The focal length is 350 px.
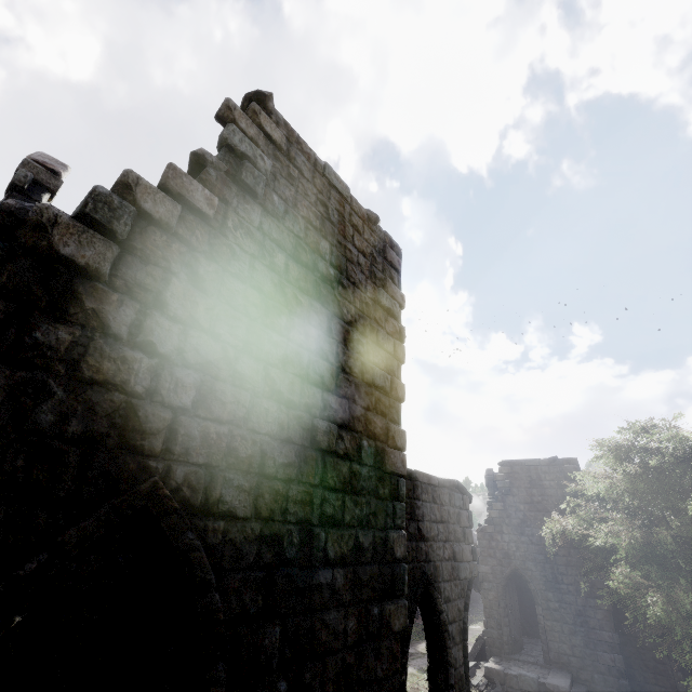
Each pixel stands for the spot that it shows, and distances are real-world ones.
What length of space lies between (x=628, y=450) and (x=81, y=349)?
58.4 ft

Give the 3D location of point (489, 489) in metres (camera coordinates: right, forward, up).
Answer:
(10.36, 25.02, -10.36)

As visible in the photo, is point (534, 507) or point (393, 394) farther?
point (534, 507)

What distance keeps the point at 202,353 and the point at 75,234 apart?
4.58ft

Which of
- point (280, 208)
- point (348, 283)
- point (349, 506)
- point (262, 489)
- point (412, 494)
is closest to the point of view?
point (262, 489)

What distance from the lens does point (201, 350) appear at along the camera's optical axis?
345 centimetres

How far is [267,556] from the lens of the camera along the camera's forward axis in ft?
11.4

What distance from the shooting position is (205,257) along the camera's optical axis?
12.3ft

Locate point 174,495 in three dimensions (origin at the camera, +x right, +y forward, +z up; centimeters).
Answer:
(-145, 294, -127)

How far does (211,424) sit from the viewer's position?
11.0ft

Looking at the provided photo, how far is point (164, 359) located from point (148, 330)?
293 mm

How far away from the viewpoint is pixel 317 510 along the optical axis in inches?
163

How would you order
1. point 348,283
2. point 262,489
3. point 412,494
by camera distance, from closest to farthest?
point 262,489
point 348,283
point 412,494

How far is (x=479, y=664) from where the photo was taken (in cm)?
1744

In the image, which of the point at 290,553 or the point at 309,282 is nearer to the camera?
the point at 290,553

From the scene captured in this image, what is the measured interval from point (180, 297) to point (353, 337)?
2.85 meters

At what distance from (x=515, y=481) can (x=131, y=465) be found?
22.9 meters

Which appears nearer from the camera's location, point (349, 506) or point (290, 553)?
point (290, 553)

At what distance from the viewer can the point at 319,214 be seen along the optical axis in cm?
571

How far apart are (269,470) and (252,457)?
0.27 metres

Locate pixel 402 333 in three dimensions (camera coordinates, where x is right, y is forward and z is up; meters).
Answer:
(1.14, 6.94, 0.25)

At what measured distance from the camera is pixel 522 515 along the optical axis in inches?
787

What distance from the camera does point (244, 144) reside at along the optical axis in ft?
15.0
